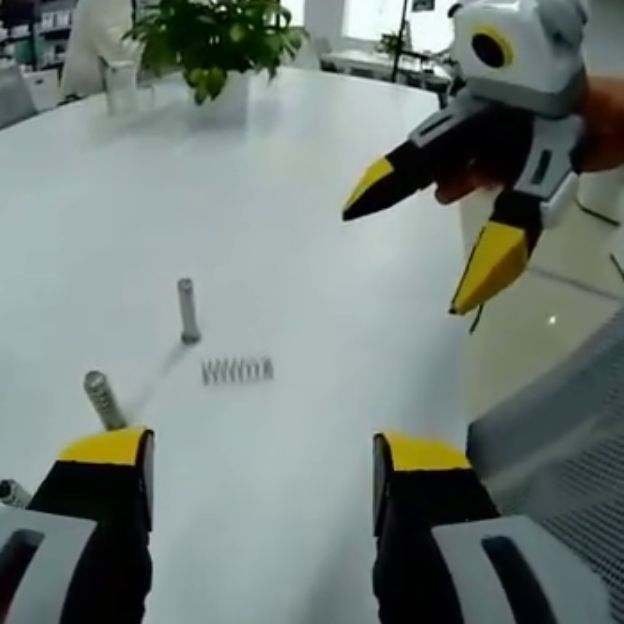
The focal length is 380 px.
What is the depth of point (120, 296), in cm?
33.6
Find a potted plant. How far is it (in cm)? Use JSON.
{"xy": [218, 40], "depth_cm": 66.9}
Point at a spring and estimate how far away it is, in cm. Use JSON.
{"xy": [250, 369], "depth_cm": 27.8}
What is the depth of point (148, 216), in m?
0.460
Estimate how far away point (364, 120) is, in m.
0.939
